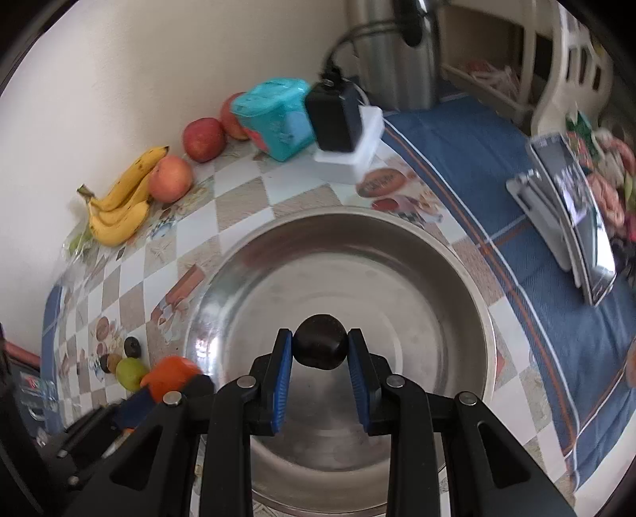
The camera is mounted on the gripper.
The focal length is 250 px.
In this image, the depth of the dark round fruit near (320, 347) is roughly 0.114 m.
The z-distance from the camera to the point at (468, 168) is 0.208 m.
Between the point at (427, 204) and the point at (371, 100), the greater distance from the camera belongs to the point at (371, 100).
